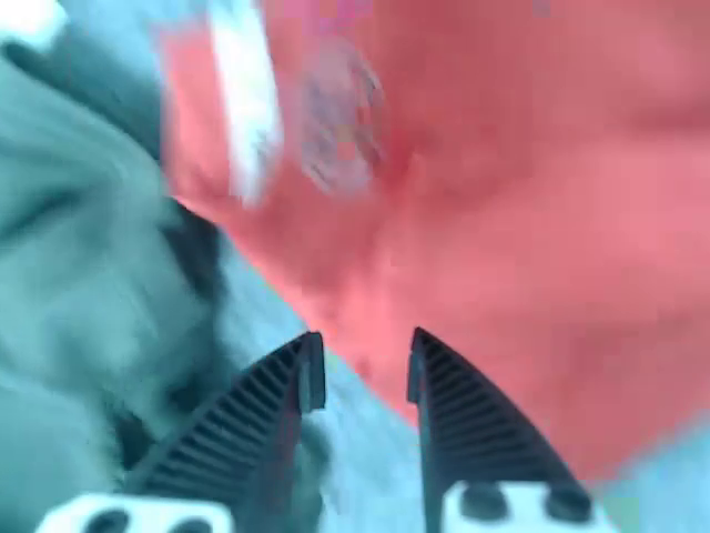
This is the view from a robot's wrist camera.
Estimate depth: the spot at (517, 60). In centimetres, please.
14.8 cm
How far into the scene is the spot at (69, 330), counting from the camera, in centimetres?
12.7 cm
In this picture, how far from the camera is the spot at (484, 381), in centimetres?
10.8 cm
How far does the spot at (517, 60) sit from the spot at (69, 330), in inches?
5.7 in
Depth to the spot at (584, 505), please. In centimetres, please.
7.5 cm
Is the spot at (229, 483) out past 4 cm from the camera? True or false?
true
